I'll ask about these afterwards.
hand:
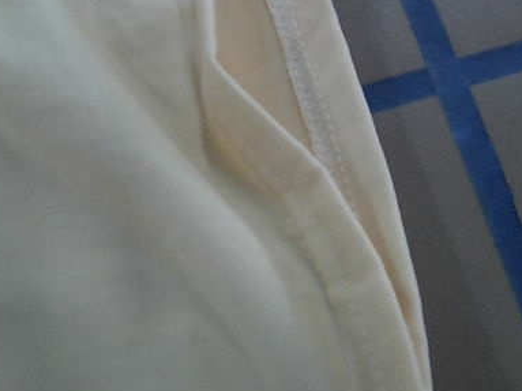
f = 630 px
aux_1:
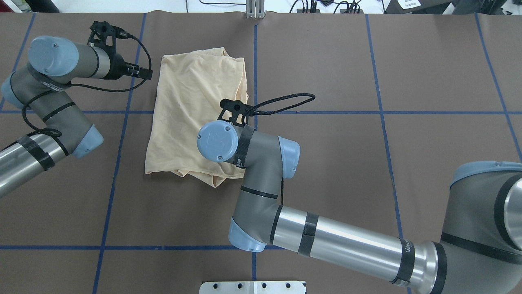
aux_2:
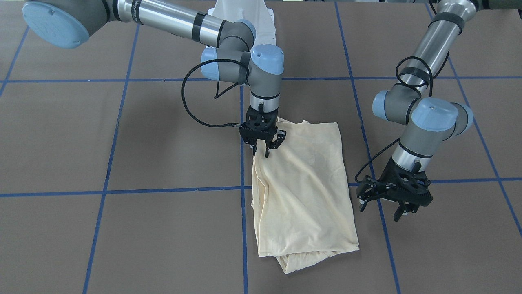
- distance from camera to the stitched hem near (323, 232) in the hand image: 167 millimeters
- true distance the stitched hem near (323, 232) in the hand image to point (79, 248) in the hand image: 67 millimeters
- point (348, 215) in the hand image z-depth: 166 millimeters
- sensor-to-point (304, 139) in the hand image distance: 178 millimeters
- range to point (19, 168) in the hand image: 185 millimeters
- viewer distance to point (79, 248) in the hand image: 178 millimeters
